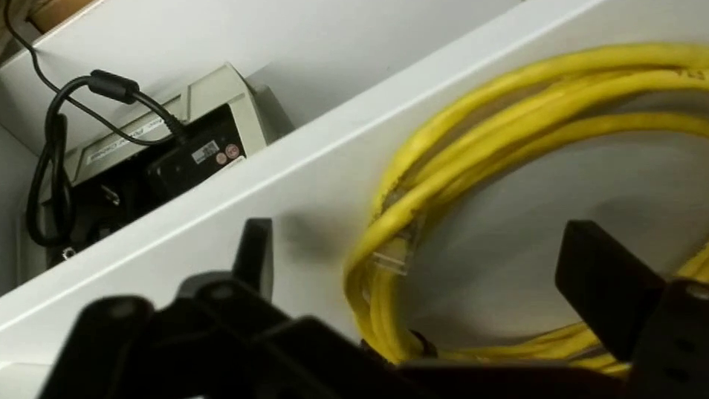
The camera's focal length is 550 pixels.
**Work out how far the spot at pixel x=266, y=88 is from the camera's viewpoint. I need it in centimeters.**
Approx. 47.9 centimeters.

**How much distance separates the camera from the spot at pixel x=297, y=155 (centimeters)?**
Approx. 15.7 centimeters.

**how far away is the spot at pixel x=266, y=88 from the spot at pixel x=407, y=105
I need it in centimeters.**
Approx. 35.0 centimeters.

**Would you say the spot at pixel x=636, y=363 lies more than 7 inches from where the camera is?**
Nope.

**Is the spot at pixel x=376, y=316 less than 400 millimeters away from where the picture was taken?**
Yep.

